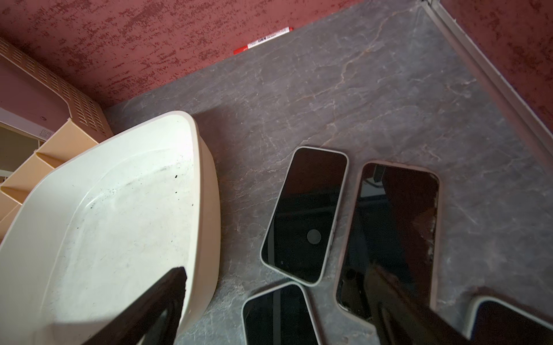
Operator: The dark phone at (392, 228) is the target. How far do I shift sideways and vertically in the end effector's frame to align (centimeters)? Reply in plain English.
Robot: It's 12.4 cm to the right and 5.4 cm down in the gripper's frame.
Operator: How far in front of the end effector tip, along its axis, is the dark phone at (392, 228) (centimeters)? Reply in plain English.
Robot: Roughly 9.5 cm ahead of the tips.
